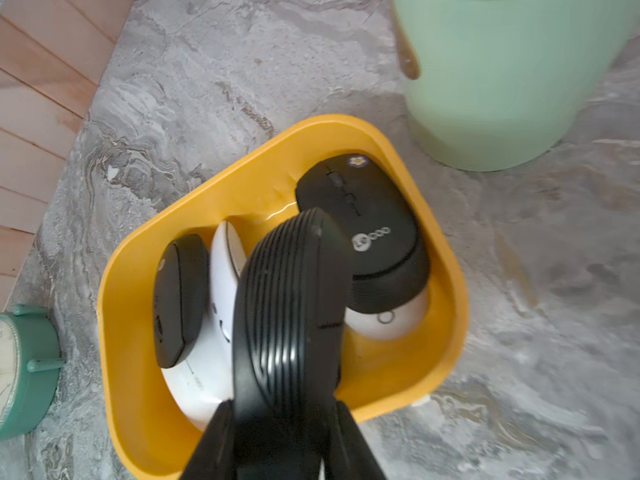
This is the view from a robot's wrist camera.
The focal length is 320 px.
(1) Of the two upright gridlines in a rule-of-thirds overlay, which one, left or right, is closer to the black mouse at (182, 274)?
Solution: left
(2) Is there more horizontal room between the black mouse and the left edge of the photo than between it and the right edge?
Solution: no
